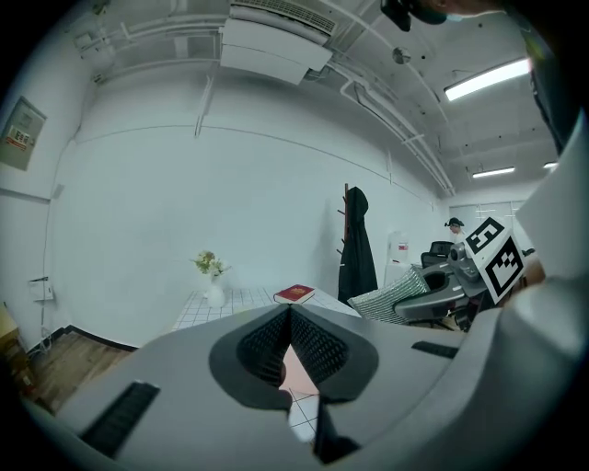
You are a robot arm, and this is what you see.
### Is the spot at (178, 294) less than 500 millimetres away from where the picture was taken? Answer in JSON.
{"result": false}

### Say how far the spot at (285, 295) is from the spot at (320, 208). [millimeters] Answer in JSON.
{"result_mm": 878}

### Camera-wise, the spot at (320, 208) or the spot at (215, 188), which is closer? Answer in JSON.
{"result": "spot at (215, 188)"}

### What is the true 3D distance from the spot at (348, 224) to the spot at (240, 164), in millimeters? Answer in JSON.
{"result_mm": 1060}

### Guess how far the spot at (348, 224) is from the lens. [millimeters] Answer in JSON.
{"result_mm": 1178}

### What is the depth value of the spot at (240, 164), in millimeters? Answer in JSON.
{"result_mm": 1040}

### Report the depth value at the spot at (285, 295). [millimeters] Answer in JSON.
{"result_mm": 855}

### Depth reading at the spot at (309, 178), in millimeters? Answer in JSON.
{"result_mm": 1288}

